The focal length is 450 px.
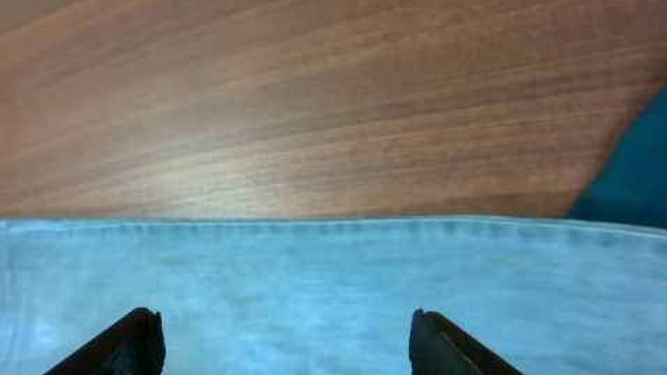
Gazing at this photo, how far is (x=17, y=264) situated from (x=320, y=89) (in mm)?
420

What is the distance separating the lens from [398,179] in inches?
13.92

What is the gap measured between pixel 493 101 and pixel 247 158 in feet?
0.680

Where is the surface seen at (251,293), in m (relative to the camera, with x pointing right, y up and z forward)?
(-0.071, -0.091, 0.388)

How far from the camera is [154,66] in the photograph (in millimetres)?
461

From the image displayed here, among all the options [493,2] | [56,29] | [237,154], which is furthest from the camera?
[56,29]

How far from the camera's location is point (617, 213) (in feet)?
0.961

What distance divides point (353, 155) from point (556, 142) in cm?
14.2

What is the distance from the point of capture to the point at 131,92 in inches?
18.48

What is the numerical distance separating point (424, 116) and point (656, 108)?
14.0 centimetres

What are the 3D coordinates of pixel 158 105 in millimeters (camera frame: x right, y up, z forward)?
(-182, 86, 452)

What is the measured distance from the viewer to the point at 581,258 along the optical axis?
298 mm

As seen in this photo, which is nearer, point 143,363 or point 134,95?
point 143,363

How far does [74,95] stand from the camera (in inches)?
19.85

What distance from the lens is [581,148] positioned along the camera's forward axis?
0.313 m

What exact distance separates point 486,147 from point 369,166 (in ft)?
0.284

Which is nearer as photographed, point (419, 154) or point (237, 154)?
point (419, 154)

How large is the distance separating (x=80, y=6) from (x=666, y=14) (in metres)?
0.579

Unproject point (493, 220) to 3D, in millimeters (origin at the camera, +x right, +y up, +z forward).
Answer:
(109, -23, 325)

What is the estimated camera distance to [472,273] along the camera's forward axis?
326mm

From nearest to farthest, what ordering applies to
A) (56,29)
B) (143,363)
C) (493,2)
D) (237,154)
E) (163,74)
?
(143,363)
(493,2)
(237,154)
(163,74)
(56,29)

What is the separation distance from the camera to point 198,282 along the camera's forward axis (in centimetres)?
40.8

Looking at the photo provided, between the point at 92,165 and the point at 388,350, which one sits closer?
the point at 388,350
